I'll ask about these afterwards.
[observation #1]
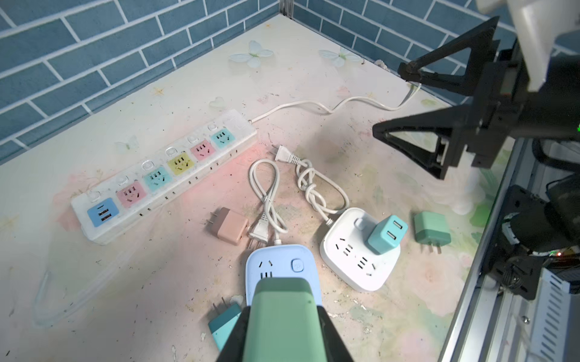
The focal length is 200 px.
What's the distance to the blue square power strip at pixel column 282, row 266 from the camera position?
278 millimeters
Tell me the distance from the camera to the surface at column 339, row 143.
417 millimeters
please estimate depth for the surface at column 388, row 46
564 millimeters
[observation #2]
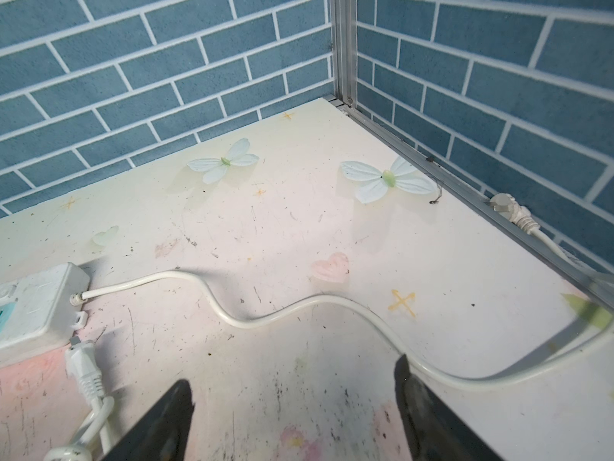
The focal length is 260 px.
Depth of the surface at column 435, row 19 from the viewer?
329 millimeters
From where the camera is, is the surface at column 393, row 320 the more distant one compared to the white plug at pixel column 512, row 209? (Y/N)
N
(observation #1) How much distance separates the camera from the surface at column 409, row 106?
488 millimeters
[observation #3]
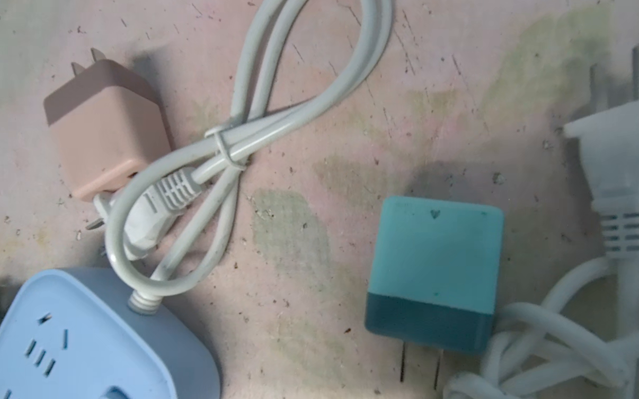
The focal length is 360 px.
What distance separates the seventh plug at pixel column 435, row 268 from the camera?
111 millimeters
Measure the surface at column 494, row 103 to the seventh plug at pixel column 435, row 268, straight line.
68 millimeters
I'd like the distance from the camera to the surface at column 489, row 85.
139 millimeters
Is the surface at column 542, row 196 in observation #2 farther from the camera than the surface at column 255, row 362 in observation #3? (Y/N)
Y
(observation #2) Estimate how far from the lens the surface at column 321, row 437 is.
164 millimeters
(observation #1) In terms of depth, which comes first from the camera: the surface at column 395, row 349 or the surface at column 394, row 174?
the surface at column 395, row 349
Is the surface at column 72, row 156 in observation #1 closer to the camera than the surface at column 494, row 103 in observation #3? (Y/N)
N
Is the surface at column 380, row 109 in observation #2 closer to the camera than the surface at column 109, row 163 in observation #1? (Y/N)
N
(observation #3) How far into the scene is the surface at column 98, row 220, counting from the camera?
199 millimeters
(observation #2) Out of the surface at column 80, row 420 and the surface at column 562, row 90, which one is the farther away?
the surface at column 562, row 90
